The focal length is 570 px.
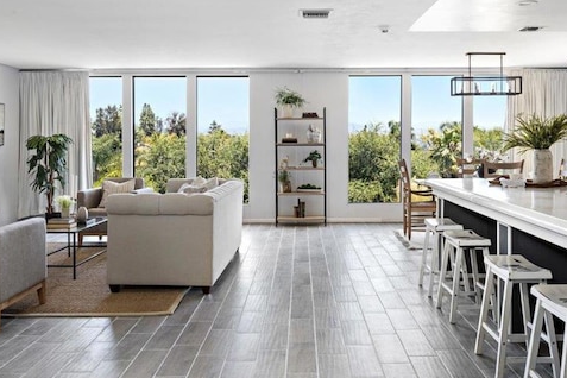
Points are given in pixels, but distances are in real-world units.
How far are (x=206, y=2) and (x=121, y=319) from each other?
2733 mm

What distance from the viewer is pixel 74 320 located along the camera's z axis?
4211mm

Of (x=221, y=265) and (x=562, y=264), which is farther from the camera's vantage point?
(x=221, y=265)

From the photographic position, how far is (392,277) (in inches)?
213

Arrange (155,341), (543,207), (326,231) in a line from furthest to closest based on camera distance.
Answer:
(326,231) → (155,341) → (543,207)

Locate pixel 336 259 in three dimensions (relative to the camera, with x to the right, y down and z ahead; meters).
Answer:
(0.60, 0.78, 6.29)

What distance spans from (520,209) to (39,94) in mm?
8388

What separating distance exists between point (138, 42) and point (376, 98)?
4155 mm

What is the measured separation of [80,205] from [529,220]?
19.4ft

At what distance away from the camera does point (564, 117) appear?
4.24 metres

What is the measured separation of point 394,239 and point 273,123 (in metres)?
2.98

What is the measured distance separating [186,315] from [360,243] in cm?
353

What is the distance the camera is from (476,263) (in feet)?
14.8

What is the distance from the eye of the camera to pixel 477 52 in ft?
25.2

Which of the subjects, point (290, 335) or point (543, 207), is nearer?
point (543, 207)

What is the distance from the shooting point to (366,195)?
944 centimetres

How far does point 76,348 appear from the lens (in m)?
3.61

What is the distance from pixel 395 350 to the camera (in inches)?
138

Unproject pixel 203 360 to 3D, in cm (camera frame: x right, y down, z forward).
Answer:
(-46, 100, 337)

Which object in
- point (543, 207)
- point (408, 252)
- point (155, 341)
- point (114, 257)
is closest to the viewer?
point (543, 207)

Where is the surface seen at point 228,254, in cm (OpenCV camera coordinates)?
(-54, 66, 573)

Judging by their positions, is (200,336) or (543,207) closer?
(543,207)

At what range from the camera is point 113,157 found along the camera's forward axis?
31.4ft
